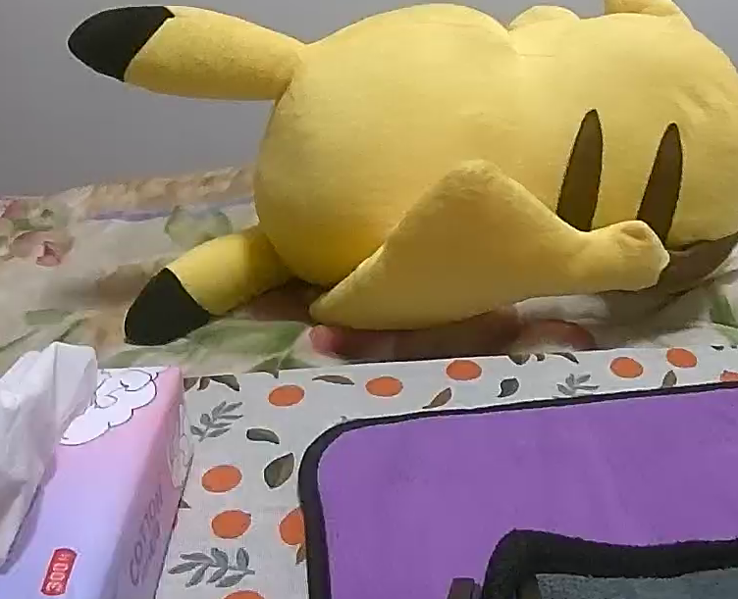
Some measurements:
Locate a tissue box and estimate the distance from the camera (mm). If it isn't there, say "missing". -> <52, 532>, 234 mm
